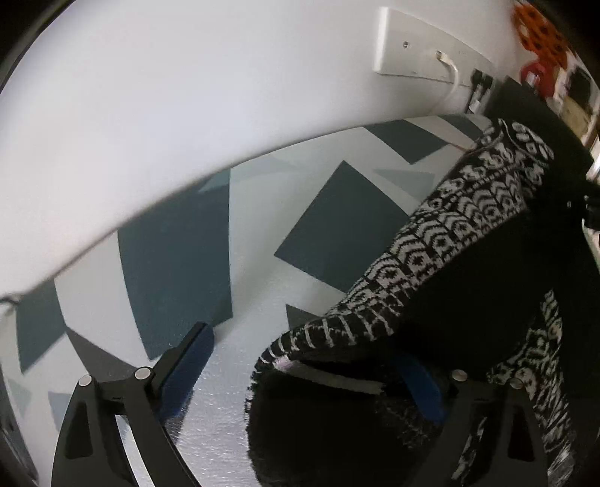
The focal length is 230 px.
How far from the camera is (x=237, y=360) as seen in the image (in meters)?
0.11

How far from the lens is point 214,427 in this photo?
0.306 feet

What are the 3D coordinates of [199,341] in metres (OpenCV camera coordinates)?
(-0.046, 0.037, 0.093)

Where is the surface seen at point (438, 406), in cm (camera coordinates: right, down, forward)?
(4.4, 4.7, 5.3)

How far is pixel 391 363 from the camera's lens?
86mm

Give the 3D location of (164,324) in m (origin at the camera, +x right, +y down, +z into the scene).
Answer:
(-0.079, 0.038, 0.114)

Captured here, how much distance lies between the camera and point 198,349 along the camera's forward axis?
0.299ft

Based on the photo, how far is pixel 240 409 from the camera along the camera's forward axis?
100 millimetres

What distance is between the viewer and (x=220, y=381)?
10.5 centimetres

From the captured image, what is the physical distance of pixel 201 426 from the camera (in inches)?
3.64

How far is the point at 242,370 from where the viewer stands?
0.11m

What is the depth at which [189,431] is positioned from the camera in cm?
9.0
